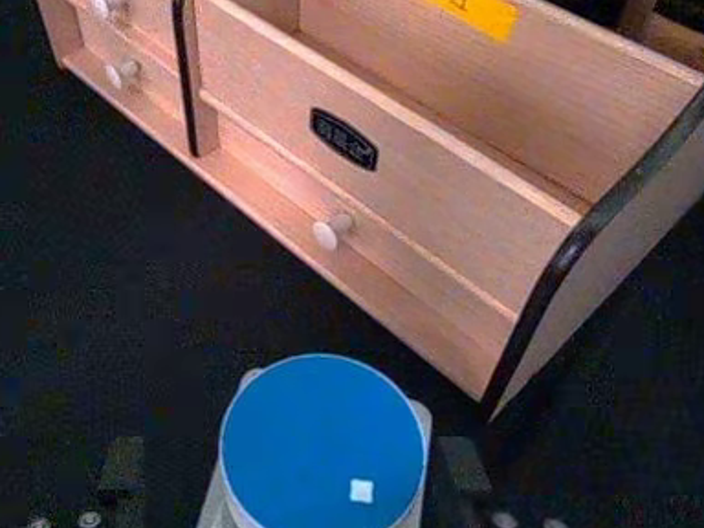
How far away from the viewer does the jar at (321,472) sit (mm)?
175mm
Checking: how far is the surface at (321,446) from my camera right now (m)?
0.179m
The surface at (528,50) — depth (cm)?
24.0cm
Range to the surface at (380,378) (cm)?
19.0cm
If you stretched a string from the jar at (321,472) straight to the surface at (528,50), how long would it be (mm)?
150mm
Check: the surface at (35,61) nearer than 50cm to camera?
Yes
